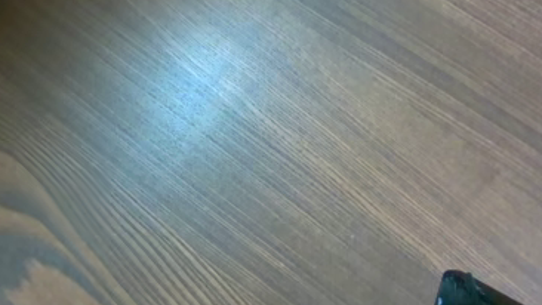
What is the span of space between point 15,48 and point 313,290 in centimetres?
36.4

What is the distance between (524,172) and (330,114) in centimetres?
16.6

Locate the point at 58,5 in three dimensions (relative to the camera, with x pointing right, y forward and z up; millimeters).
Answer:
(-210, 446, 146)

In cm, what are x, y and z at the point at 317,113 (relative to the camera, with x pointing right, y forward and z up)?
(4.0, 43.7, 3.6)

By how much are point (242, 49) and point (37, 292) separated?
296 mm

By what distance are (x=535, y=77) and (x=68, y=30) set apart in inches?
16.76

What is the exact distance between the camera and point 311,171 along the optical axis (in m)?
0.43

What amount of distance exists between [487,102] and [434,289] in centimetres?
16.5

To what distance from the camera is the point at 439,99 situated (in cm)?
43.8

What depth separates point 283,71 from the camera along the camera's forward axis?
0.44 metres

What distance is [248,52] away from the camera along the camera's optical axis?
0.44 m

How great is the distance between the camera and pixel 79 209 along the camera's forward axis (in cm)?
43.4

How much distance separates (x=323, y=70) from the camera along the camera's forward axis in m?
0.44

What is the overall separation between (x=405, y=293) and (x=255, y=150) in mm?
174

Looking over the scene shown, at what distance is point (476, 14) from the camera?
1.455 feet

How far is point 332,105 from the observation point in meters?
0.44

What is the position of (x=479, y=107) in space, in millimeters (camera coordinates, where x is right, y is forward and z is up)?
(177, 438, 40)

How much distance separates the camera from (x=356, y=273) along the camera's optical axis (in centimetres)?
42.8
